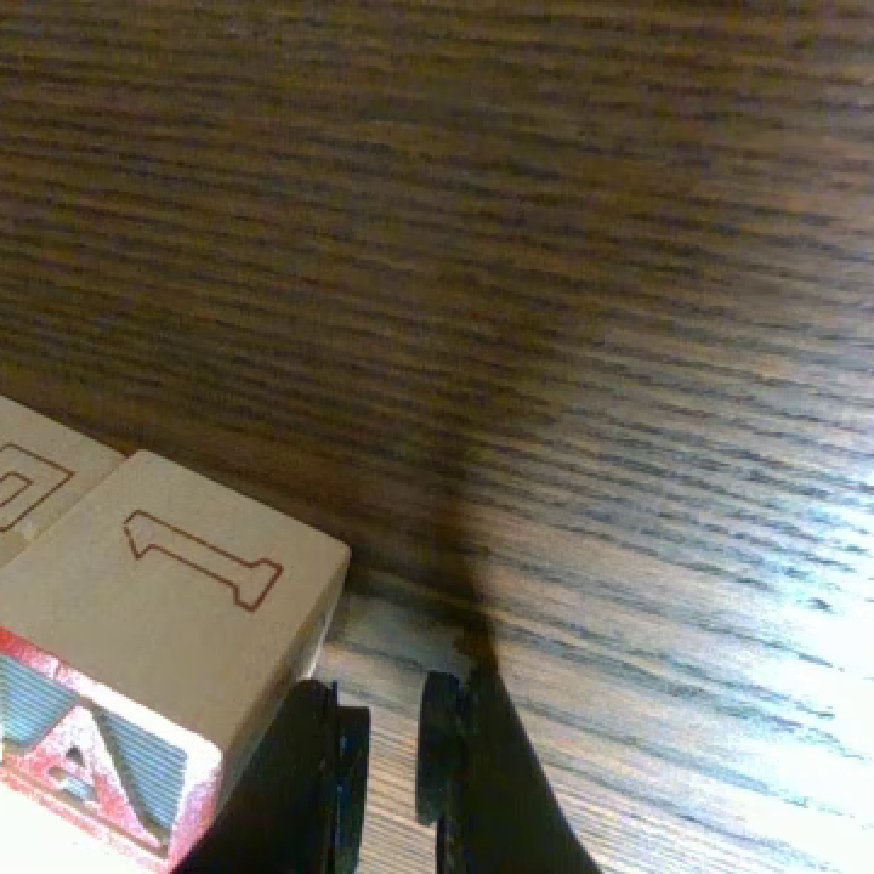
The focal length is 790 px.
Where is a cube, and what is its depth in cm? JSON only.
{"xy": [144, 632], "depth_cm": 7.7}
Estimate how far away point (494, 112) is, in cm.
6.4
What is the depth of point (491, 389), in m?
0.08
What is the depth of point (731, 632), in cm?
7.9
